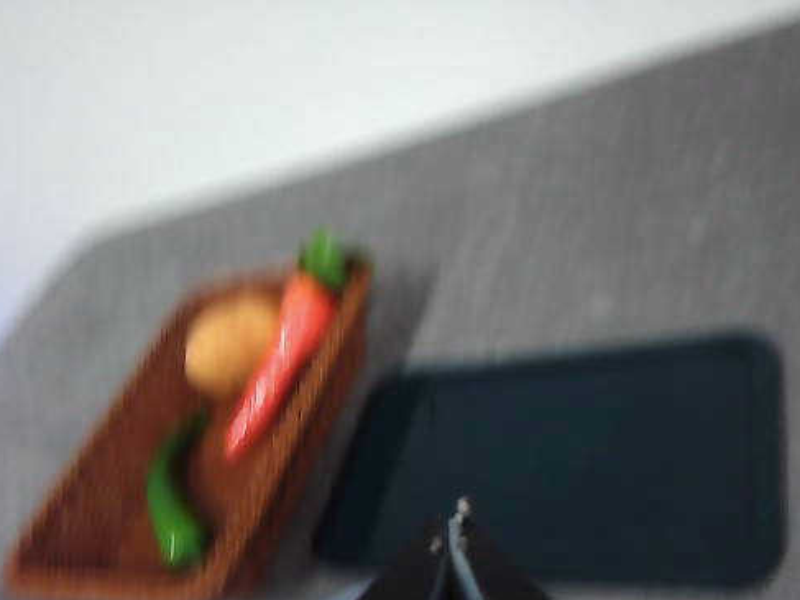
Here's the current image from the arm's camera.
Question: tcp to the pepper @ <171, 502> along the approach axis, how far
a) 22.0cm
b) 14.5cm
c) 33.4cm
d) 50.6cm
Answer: c

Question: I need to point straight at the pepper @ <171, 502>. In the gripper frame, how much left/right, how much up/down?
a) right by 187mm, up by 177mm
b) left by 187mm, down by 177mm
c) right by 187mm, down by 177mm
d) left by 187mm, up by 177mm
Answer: b

